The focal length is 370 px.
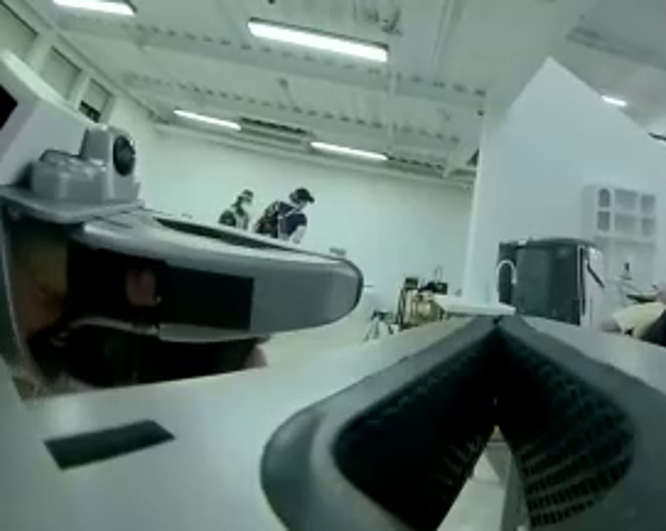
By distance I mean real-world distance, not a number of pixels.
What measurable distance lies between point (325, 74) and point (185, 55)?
1.66m

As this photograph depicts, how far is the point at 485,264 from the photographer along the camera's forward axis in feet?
10.43

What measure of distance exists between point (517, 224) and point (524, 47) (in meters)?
1.80

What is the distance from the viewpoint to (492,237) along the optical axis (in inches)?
125.07

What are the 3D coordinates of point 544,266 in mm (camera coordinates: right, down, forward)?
(1592, 95, 2640)

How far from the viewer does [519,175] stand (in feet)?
11.06

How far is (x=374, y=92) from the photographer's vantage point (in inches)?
144.46

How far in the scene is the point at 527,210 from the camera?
3400 millimetres

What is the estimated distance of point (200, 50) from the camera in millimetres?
3856

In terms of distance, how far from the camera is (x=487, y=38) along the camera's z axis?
7.855 ft

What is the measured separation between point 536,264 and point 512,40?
185.9cm

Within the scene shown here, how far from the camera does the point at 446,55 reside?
111.99 inches

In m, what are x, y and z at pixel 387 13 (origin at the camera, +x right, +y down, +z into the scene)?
(0.284, -1.921, 2.479)

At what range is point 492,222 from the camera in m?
3.17

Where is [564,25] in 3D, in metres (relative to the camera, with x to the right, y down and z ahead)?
(1.392, -1.498, 1.692)
